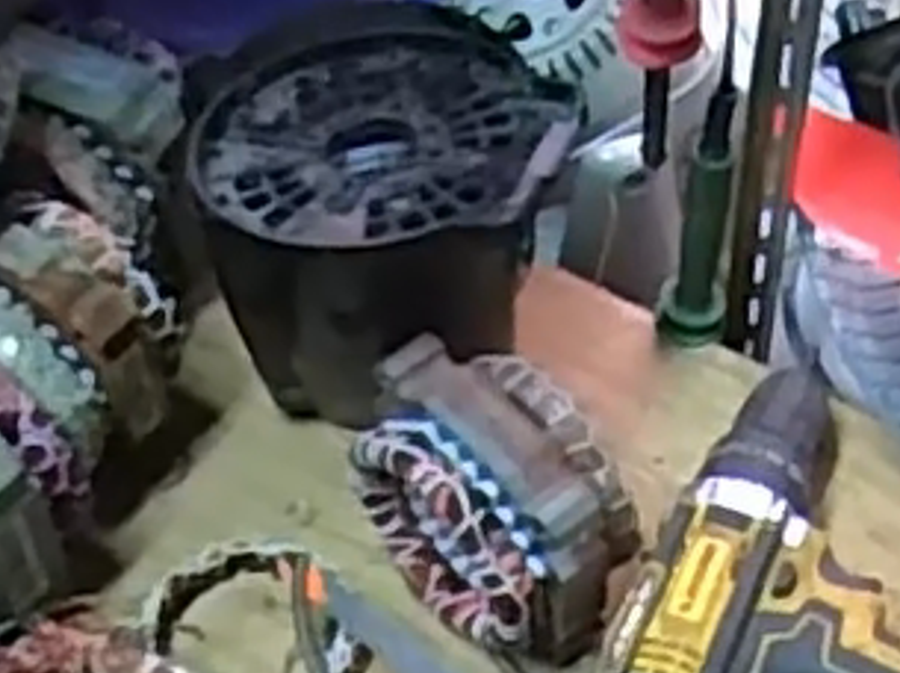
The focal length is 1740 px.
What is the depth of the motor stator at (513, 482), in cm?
65.9
